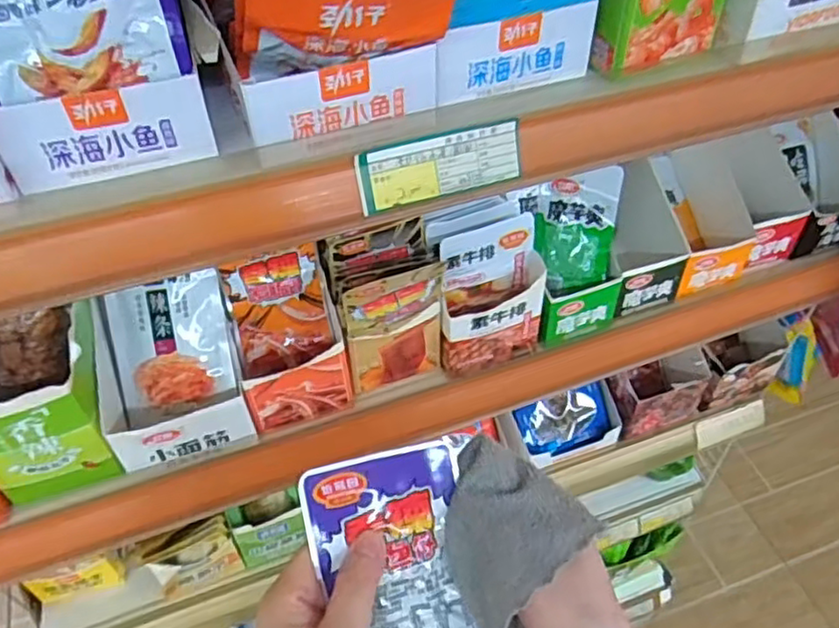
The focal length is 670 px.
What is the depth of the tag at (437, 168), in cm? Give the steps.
Opposite edges: (358, 186), (518, 147)
Real size: about 10.0 cm
Apparent size = sqrt((518 - 358)^2 + (186 - 147)^2) = 165 px
Distance = focal length * real size / apparent size = 670 * 10.0 / 165 = 40.6 cm
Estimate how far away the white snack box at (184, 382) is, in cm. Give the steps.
Opposite edges: (140, 284), (184, 457)
Real size: about 14.0 cm
Apparent size = sqrt((184 - 140)^2 + (457 - 284)^2) = 179 px
Distance = focal length * real size / apparent size = 670 * 14.0 / 179 = 52.4 cm
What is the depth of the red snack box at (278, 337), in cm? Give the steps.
Opposite edges: (263, 254), (307, 421)
Real size: about 13.7 cm
Apparent size = sqrt((307 - 263)^2 + (421 - 254)^2) = 173 px
Distance = focal length * real size / apparent size = 670 * 13.7 / 173 = 53.1 cm
